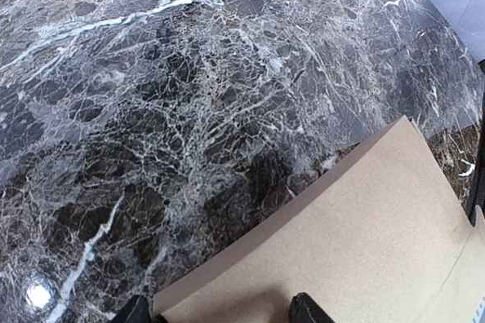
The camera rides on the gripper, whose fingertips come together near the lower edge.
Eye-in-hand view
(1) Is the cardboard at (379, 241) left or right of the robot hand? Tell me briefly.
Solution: Right, judging by the image.
